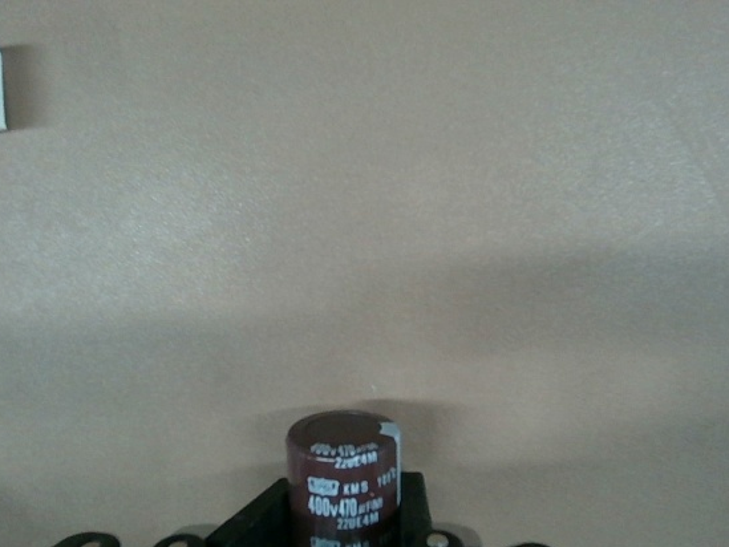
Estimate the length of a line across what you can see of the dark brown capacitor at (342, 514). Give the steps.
Actual size ≈ 2.7 cm
Endpoints: (291, 514), (397, 514)
Size in pixels = 397 - 291 = 106 px
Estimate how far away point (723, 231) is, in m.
0.153
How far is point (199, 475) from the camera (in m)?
0.171
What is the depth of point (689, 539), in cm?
16.4
